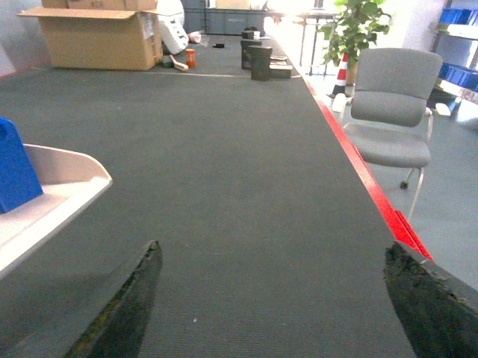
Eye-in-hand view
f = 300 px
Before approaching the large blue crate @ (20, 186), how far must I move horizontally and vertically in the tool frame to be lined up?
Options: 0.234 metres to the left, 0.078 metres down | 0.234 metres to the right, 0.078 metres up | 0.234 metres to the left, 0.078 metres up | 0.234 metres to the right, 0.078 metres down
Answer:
0.234 metres to the left, 0.078 metres down
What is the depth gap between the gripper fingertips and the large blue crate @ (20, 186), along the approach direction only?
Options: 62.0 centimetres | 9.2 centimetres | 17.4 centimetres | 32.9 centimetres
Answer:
17.4 centimetres
